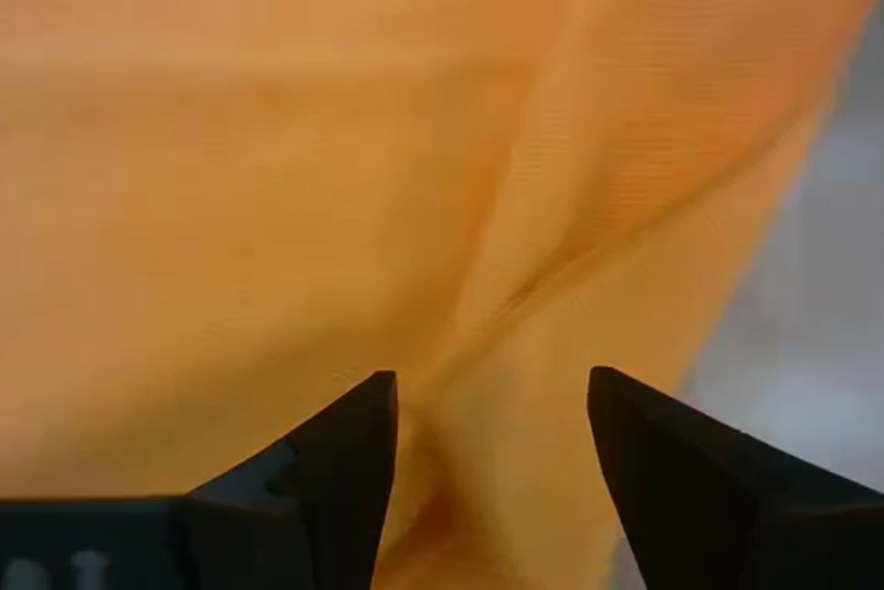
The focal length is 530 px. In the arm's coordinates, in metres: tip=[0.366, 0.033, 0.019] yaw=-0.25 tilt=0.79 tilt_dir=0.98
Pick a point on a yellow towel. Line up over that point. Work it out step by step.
Yellow towel: at (270, 197)
Spot straight below the gripper: (454, 412)
Error right in the image ≈ -0.049 m
Error up in the image ≈ 0.051 m
Image right, in the arm's axes = (cos(yaw), sin(yaw)) = (cos(-0.25), sin(-0.25)) = (0.969, -0.247)
Image up, in the arm's axes = (-sin(yaw), cos(yaw)) = (0.247, 0.969)
Move = error right × image right + error up × image up = -0.049 × (0.969, -0.247) + 0.051 × (0.247, 0.969) = (-0.035, 0.062) m
Target = tip + move = (0.366, 0.033) + (-0.035, 0.062) = (0.331, 0.095) m
Length of the move = √((-0.035)² + 0.062²) = 0.071 m
Already lined up (within 0.02 m)? 0.071 ≥ 0.02, so no
